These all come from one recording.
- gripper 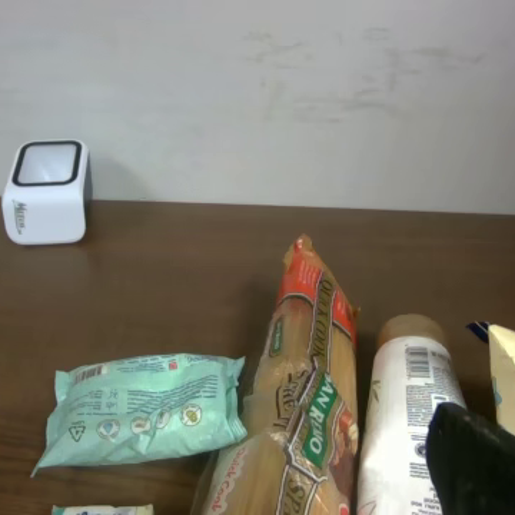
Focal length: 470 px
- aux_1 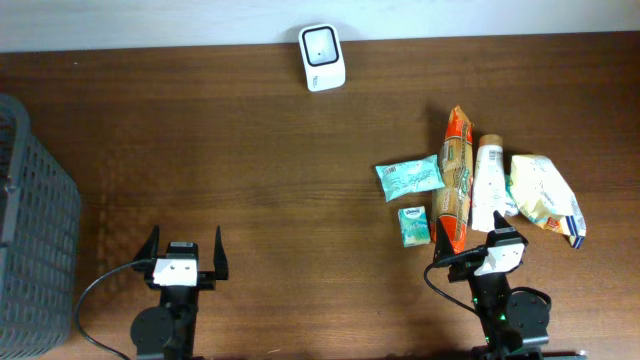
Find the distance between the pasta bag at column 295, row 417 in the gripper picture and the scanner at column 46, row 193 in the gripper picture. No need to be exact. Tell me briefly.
380mm or so.

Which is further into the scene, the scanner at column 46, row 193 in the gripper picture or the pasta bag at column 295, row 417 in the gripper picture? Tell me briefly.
My answer is the scanner.

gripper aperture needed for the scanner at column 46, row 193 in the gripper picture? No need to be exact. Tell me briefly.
93mm wide.

